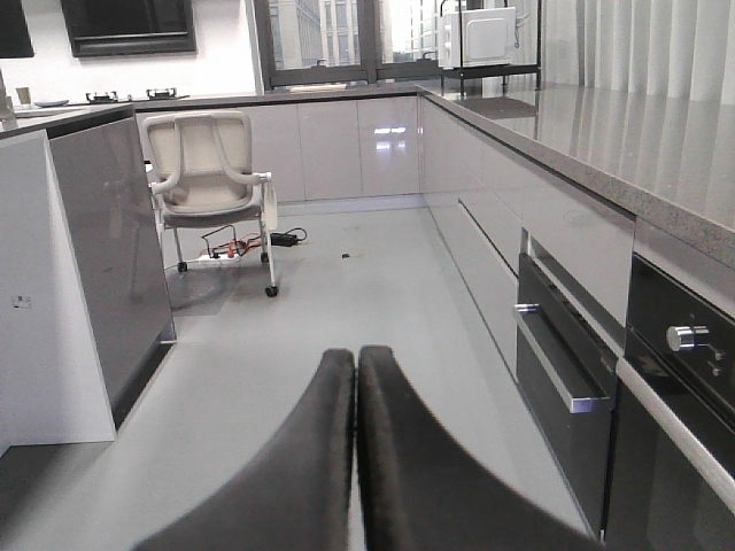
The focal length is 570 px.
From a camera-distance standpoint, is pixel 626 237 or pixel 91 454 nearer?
pixel 626 237

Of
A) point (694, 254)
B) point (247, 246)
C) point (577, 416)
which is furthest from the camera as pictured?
point (247, 246)

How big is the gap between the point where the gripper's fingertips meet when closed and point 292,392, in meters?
1.805

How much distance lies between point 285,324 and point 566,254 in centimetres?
143.2

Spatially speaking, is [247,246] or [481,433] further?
[247,246]

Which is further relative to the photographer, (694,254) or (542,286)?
(542,286)

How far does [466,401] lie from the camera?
1755 millimetres

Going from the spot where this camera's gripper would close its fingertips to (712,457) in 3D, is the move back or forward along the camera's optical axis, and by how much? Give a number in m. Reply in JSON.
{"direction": "forward", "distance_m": 0.531}

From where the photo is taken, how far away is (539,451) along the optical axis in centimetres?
151.7

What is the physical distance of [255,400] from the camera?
1830 millimetres

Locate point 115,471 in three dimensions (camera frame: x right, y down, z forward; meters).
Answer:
(-0.647, 0.598, 1.550)

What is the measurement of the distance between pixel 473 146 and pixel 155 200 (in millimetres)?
1436

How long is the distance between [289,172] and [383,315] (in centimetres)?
179.7

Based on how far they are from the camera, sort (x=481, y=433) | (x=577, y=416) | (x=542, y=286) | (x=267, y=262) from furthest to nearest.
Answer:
(x=267, y=262)
(x=481, y=433)
(x=542, y=286)
(x=577, y=416)

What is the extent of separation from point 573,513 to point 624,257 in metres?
0.737

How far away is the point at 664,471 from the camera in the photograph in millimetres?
808

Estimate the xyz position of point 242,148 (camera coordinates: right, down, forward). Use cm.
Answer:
(-47.2, -43.4, 240.6)

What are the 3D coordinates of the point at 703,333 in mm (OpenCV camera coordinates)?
(417, 99, 683)

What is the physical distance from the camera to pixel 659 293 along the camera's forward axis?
776mm

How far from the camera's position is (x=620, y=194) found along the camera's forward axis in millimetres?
846

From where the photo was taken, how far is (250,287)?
2.751 metres

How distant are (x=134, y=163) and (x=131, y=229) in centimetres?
24.4

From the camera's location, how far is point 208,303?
2598 millimetres

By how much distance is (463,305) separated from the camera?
2.407 meters

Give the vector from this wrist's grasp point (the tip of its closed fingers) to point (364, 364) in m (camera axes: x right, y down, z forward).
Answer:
(0.002, -0.008, -0.012)

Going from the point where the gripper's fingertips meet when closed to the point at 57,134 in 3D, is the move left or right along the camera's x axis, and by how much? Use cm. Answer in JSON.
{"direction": "left", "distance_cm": 77.8}

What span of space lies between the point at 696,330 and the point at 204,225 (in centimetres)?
214.0
